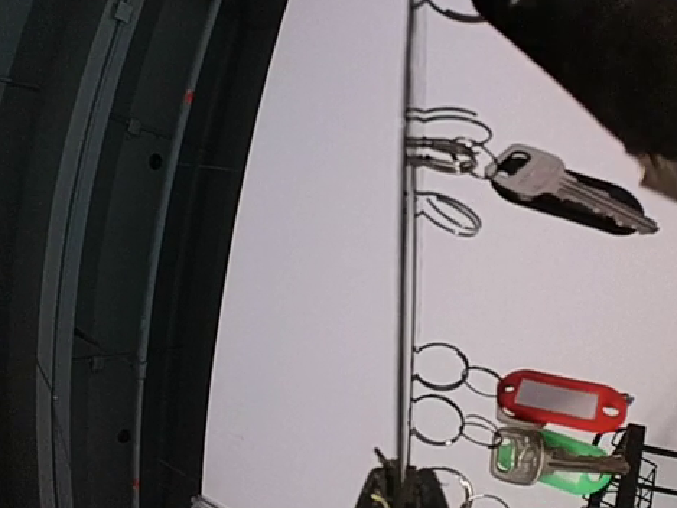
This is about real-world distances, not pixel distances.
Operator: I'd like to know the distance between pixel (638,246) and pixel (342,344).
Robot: Close to 0.48 metres.
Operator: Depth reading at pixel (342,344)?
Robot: Pixel (342,344) sits about 0.79 metres away.
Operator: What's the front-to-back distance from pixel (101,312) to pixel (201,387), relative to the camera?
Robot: About 0.40 metres further away.
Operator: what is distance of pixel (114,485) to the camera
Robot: I'd say 2.70 metres.
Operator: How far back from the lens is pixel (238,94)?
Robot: Estimated at 3.01 metres.
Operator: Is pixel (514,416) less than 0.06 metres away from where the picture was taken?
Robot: No.
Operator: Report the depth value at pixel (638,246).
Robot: 0.58 metres, roughly.
